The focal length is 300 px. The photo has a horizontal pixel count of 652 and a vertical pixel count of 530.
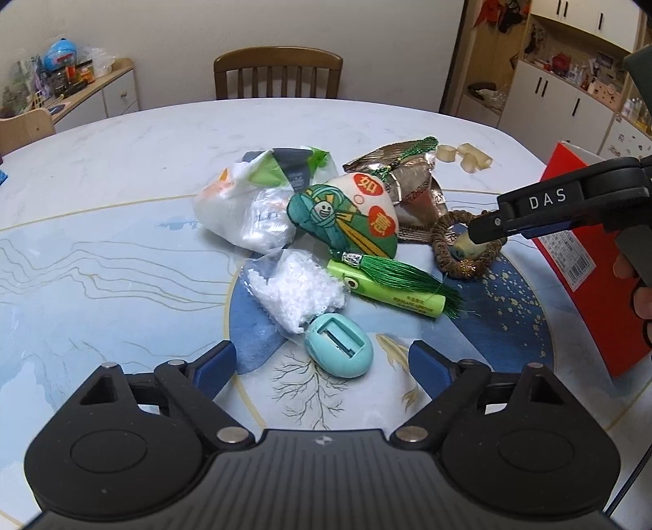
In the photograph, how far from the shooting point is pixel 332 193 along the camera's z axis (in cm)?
19.1

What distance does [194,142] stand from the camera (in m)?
0.339

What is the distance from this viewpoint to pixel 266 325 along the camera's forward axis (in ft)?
0.592

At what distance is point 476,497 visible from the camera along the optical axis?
37 mm

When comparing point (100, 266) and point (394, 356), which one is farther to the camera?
point (100, 266)

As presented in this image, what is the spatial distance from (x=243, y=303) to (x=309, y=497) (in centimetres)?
15.7

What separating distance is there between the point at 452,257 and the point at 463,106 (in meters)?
3.066

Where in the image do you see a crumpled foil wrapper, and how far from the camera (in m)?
(412, 191), 0.227 m

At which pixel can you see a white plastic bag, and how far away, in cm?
(244, 215), 20.2 cm

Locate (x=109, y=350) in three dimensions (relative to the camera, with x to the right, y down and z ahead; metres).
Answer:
(-0.134, 0.049, 0.153)

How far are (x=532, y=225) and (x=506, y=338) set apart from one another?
0.094 meters

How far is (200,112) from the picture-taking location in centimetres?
41.3

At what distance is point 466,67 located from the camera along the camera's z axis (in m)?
2.222

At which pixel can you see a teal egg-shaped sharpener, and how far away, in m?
(339, 348), 0.156 m

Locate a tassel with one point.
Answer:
[402, 277]

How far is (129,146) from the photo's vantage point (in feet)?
1.093

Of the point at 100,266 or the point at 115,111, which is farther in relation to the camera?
the point at 115,111

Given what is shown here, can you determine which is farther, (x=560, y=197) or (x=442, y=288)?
(x=442, y=288)

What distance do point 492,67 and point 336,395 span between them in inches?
131.02

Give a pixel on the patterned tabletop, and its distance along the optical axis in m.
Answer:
(122,244), 0.213 m

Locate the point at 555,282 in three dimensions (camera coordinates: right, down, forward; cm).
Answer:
(22.6, 1.1, 23.3)

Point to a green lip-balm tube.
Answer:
(390, 294)

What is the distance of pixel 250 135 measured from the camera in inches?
14.02
